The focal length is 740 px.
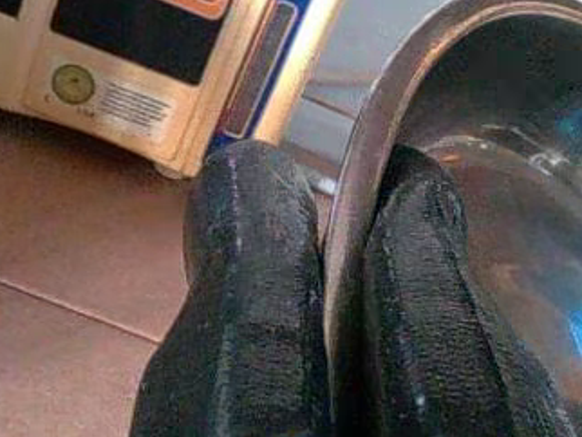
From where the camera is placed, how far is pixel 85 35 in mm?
315

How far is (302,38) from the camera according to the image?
0.327 m

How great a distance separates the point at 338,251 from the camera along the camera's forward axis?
7.9cm

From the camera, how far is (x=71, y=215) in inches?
12.62

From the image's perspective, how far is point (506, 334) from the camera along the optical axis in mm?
67

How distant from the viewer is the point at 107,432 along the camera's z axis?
0.228 m

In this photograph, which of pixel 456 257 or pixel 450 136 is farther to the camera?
pixel 450 136

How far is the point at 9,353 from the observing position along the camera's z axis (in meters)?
0.238

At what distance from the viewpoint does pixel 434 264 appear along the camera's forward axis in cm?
7.1

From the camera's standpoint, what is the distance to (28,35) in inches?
12.33

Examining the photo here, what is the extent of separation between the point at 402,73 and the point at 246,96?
0.240 metres

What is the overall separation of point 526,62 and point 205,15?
7.46 inches

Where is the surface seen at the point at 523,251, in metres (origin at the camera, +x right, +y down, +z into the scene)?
(0.054, 0.008, 0.173)

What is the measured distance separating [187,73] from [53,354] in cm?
14.1

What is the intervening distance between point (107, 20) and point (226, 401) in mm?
283

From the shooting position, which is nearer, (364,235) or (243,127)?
(364,235)

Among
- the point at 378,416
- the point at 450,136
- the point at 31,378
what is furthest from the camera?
the point at 31,378

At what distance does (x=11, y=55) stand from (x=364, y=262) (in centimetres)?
28.5

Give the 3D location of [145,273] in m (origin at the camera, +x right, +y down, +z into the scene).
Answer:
(-0.061, 0.023, 0.308)

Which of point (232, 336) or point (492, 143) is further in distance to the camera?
point (492, 143)

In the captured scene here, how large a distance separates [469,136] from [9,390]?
156mm

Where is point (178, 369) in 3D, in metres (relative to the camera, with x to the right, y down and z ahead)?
(-0.010, 0.013, 0.066)

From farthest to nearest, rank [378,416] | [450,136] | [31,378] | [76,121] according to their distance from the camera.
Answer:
[76,121] > [31,378] > [450,136] > [378,416]
